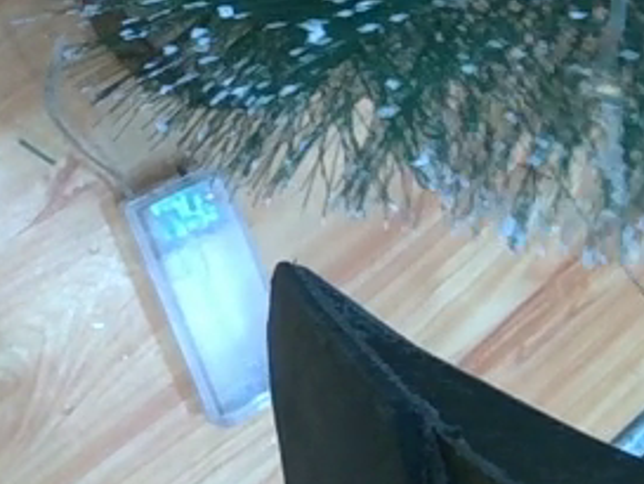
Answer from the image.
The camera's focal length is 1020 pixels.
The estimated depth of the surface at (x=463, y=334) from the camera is 39 cm.
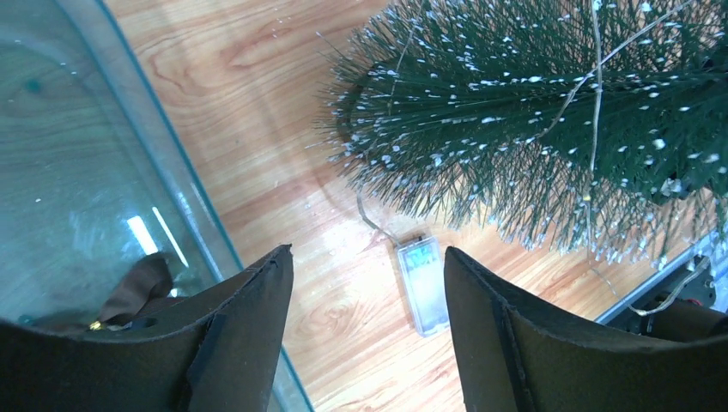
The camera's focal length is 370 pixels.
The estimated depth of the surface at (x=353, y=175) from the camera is 28 cm.
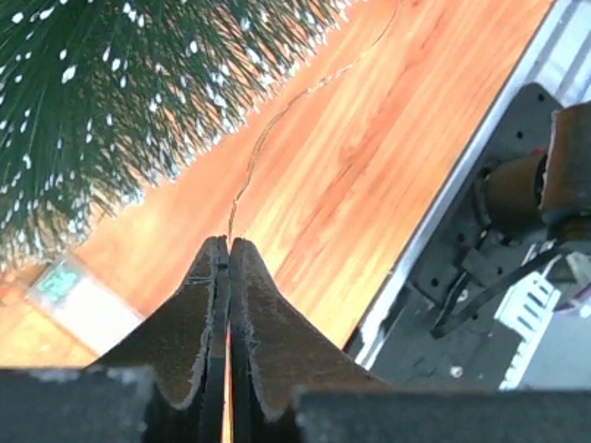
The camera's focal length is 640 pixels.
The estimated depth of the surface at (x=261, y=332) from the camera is 9 cm.
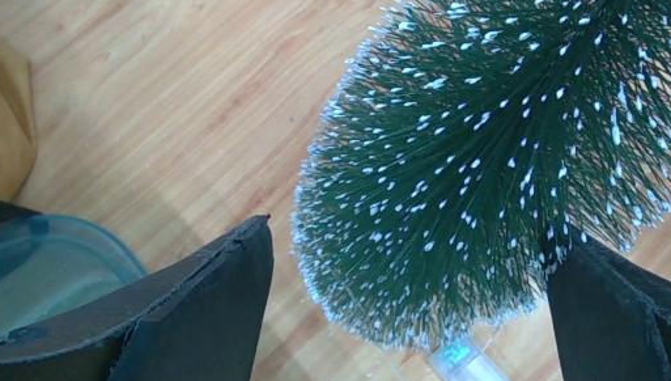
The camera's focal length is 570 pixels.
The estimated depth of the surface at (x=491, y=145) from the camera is 12 cm.
